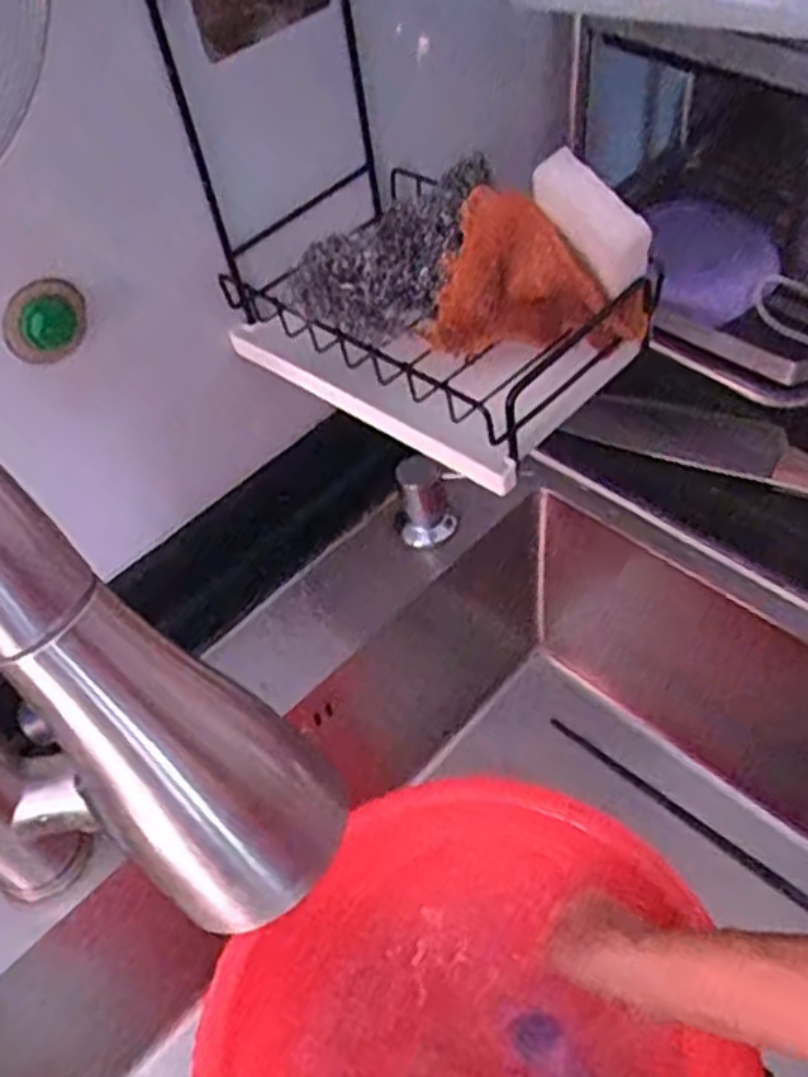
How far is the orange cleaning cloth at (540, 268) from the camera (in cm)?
43.6
